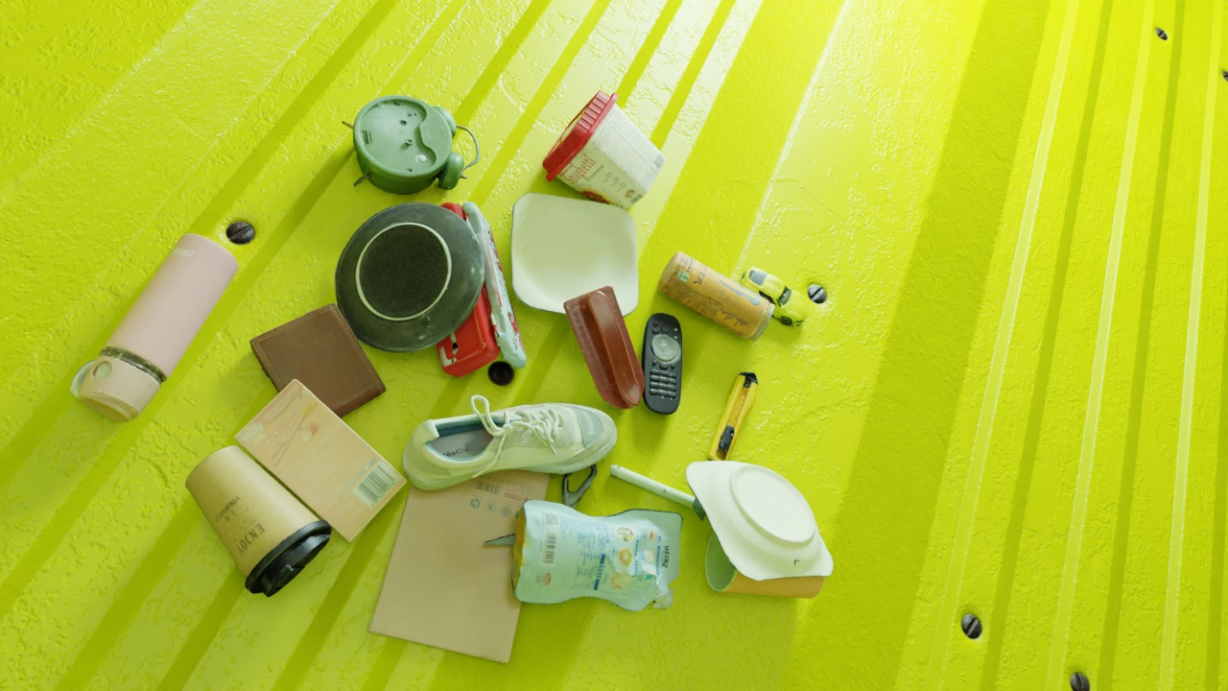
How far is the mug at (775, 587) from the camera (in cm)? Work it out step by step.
Edge pixels: (705, 552), (817, 594)
Physical size ≈ 13.7 cm
Size in the image = √((817 − 705)² + (594 − 552)²) = 120 px
Focal length ≈ 880 px
Distance = focal length × physical size / size in the image = 880 × 13.7 / 120 = 100.5 cm
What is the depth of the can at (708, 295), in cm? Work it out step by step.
Edge pixels: (663, 269), (767, 325)
Physical size ≈ 15.2 cm
Size in the image = √((767 − 663)² + (325 − 269)²) = 118 px
Distance = focal length × physical size / size in the image = 880 × 15.2 / 118 = 113.4 cm
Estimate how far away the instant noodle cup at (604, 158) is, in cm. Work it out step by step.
Edge pixels: (616, 94), (556, 180)
Physical size ≈ 13.4 cm
Size in the image = √((616 − 556)² + (180 − 94)²) = 105 px
Distance = focal length × physical size / size in the image = 880 × 13.4 / 105 = 112.3 cm
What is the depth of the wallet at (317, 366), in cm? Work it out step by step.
Edge pixels: (290, 320), (347, 414)
Physical size ≈ 11.8 cm
Size in the image = √((347 − 290)² + (414 − 320)²) = 110 px
Distance = focal length × physical size / size in the image = 880 × 11.8 / 110 = 94.4 cm
